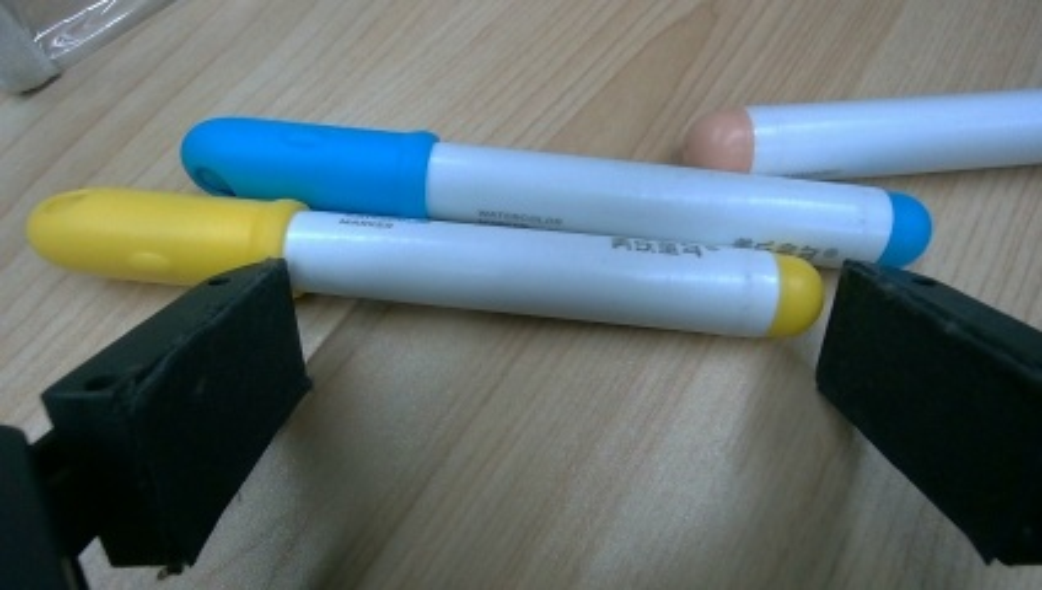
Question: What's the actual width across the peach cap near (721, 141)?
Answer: 1.2 centimetres

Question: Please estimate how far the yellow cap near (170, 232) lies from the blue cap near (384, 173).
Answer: 3.6 centimetres

